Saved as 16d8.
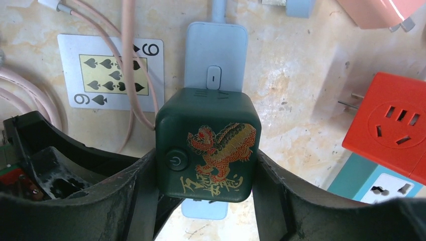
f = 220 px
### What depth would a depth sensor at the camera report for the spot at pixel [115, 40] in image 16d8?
17.8 centimeters

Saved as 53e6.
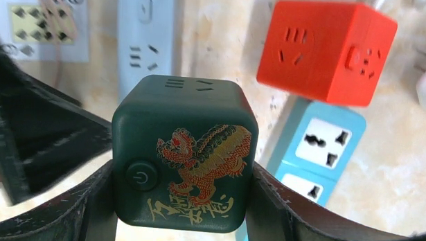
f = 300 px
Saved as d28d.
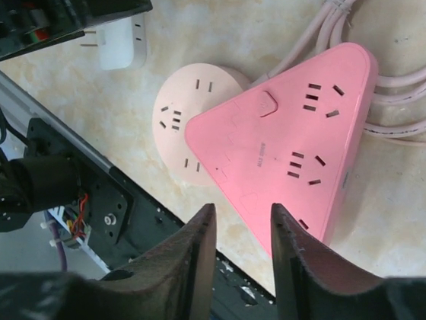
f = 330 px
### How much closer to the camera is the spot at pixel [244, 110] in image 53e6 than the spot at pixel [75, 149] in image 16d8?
3.4 centimeters

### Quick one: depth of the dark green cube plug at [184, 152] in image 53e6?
11.2 centimeters

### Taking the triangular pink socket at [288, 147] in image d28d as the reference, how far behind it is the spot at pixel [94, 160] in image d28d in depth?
20.8 centimeters

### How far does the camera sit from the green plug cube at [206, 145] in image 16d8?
11.3 centimeters

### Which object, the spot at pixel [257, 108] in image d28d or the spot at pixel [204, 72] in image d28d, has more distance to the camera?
the spot at pixel [204, 72] in image d28d

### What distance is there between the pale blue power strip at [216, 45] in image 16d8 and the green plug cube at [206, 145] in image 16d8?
7.8 centimeters

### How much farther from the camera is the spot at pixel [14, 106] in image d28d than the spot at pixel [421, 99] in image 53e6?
25.8 centimeters

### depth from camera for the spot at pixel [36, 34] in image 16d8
17.8 centimeters

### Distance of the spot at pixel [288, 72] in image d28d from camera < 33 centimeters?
yep

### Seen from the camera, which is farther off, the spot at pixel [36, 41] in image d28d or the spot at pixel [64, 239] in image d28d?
the spot at pixel [64, 239] in image d28d

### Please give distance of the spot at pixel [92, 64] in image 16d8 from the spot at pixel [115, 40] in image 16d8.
3.0 centimeters

